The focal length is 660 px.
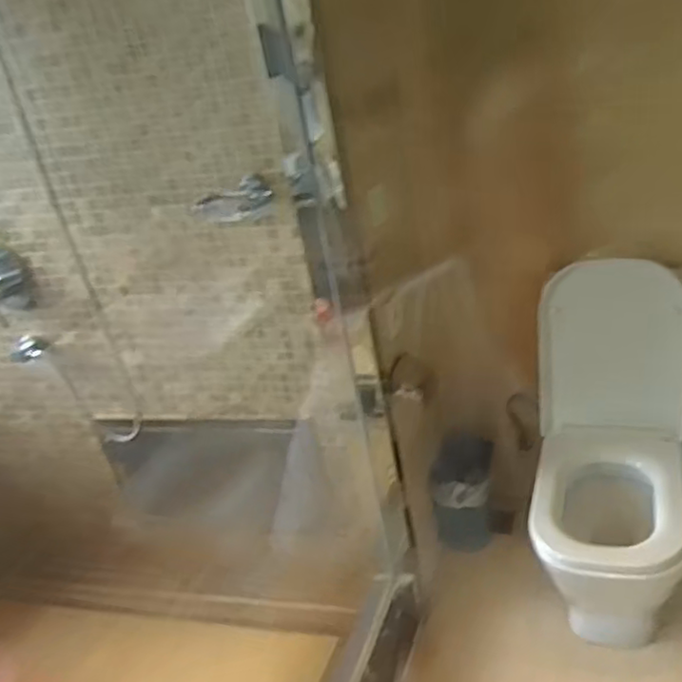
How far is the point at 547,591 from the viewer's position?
1.703m

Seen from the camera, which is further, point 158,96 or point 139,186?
point 139,186

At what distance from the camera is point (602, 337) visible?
149.7 cm

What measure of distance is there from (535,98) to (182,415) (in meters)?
1.203

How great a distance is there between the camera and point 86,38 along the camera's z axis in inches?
51.29

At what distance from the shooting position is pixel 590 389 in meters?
1.523

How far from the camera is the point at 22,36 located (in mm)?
1346

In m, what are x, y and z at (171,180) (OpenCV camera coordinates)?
(-0.309, -0.303, 1.324)

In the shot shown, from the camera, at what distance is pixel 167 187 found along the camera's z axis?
1.333 m

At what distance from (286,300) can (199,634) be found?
0.896m

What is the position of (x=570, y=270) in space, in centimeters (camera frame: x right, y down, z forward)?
(54.0, -16.5, 148.7)

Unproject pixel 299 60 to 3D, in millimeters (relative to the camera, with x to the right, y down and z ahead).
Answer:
(-68, -503, 1222)

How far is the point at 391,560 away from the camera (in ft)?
5.251

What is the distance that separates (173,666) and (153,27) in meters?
1.407

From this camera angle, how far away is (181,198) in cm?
133.8

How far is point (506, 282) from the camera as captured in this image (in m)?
1.932

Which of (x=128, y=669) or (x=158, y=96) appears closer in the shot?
(x=158, y=96)

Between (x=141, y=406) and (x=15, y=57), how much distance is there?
0.726 m

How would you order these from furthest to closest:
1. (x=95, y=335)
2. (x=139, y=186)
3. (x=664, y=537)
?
(x=95, y=335) → (x=139, y=186) → (x=664, y=537)

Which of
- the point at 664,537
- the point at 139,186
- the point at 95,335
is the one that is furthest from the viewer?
the point at 95,335

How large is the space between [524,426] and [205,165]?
1.103 meters

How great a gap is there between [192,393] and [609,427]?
97.8 centimetres

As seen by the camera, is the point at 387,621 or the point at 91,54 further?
the point at 387,621
